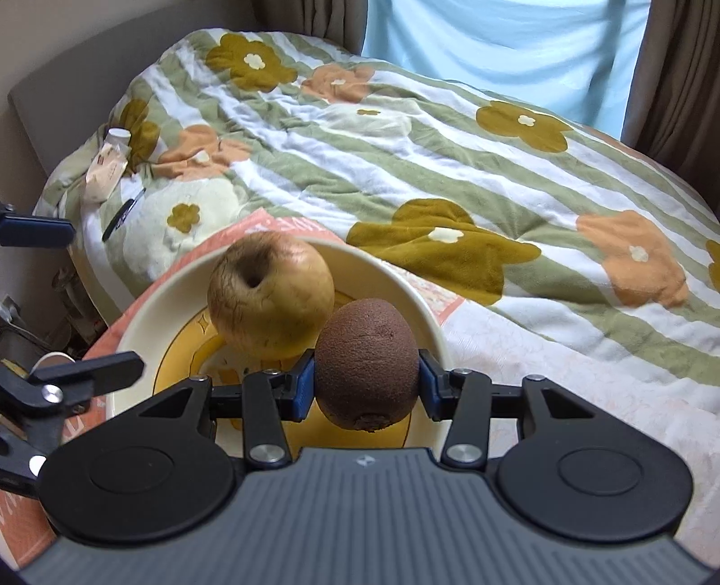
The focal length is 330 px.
Judging by depth only, is pixel (139, 203) nearer to the viewer than pixel (529, 49)?
Yes
Judging by depth only, is pixel (430, 318) nearer to the viewer than pixel (110, 147)?
Yes
Judging by depth only, is pixel (628, 195) nearer to the viewer than pixel (610, 140)?
Yes
